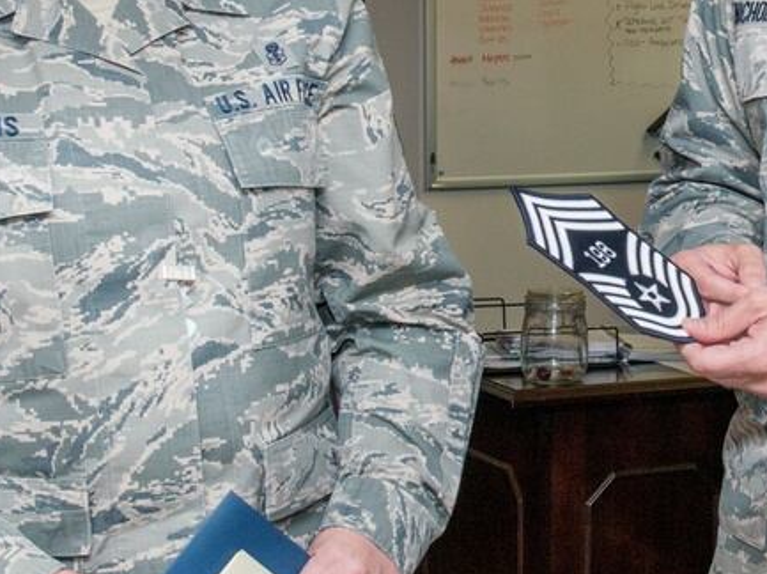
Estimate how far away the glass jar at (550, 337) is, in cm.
383.2
